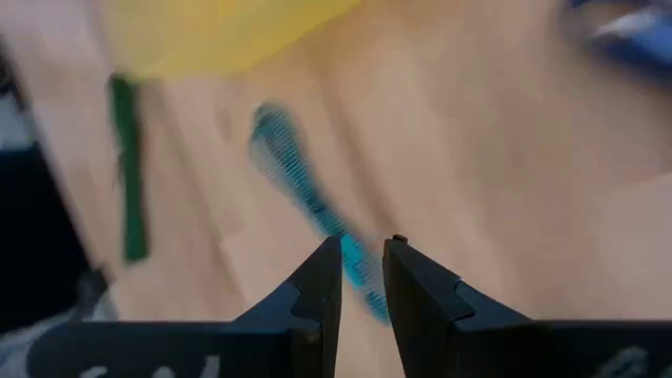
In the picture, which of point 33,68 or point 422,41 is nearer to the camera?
point 422,41

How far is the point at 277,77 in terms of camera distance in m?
0.216

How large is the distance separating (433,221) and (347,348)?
110 millimetres

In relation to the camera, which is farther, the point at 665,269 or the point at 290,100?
the point at 290,100

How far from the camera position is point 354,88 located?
19.4cm

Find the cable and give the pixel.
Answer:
(314, 210)

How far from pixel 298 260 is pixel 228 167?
0.281ft

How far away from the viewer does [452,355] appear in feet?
0.208

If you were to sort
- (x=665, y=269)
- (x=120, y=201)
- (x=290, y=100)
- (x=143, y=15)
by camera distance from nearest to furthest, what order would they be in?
(x=665, y=269) < (x=290, y=100) < (x=143, y=15) < (x=120, y=201)

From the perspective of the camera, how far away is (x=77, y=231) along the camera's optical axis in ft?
1.244

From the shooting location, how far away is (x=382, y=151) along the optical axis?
0.194 metres

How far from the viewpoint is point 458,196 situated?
18.0cm

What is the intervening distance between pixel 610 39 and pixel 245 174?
0.690 feet

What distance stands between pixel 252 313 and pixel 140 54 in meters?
0.287

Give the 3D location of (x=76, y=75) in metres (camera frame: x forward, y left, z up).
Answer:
(0.321, 0.244, 0.111)

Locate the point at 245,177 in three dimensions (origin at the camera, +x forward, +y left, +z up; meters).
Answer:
(0.244, 0.063, 0.010)

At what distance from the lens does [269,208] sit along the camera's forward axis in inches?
9.44

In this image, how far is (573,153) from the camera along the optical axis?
0.153 m
